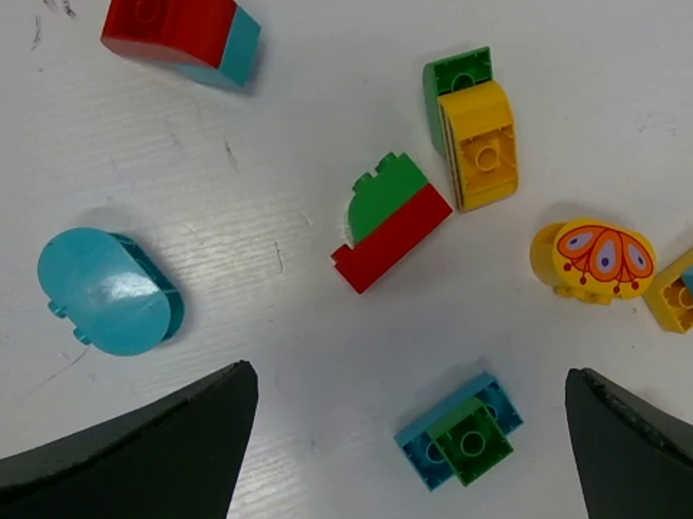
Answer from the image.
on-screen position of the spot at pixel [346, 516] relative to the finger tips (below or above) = below
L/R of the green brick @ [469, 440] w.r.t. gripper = right
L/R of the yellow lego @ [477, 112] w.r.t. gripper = right
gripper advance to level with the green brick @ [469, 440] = 0.05 m
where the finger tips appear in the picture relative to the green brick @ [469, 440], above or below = above
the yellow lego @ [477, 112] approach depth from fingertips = 0.17 m
